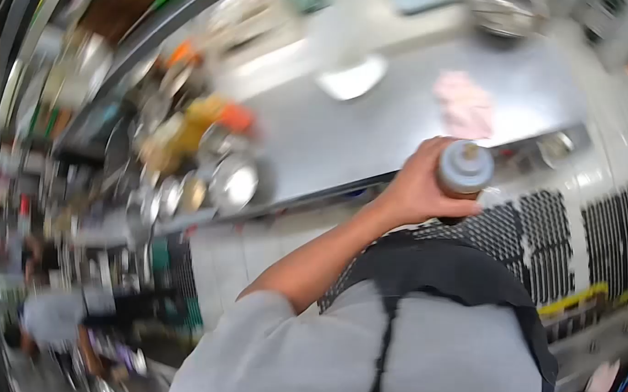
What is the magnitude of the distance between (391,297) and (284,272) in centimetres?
19.4

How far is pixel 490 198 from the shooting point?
123.0 centimetres

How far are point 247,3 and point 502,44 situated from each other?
0.847 m

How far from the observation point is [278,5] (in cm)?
80.7

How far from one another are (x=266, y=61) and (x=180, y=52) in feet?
1.236

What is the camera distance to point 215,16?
0.846 metres

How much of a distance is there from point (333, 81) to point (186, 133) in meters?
0.452

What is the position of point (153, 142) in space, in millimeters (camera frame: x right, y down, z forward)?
(-505, -162, 771)

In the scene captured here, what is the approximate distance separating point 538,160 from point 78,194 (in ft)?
10.040

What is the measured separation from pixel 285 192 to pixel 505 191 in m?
1.139

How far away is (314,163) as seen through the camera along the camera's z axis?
31.53 inches

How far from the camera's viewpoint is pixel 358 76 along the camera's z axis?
0.664 meters

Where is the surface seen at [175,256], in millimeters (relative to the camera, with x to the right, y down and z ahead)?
(-1101, 489, 2017)

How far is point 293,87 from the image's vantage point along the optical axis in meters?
0.802

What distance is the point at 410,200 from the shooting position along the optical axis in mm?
345

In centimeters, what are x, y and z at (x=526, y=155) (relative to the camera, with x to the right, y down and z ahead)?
(95.3, -17.1, 98.8)

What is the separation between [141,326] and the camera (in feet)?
6.247

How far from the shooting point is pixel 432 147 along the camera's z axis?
0.356m
